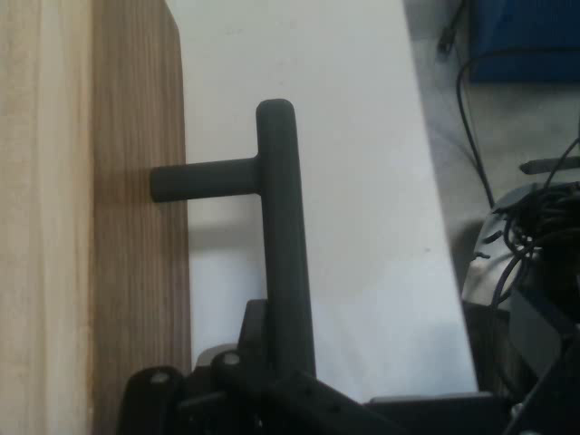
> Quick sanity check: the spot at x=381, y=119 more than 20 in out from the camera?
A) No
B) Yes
A)
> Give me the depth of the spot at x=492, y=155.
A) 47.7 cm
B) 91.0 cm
B)
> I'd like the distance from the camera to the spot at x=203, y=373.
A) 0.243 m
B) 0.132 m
B)
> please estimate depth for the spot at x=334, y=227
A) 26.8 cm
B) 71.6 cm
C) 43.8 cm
A)
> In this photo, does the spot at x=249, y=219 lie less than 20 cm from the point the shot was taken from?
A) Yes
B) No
B)
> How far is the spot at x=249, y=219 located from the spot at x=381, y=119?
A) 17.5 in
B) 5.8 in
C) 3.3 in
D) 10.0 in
C)
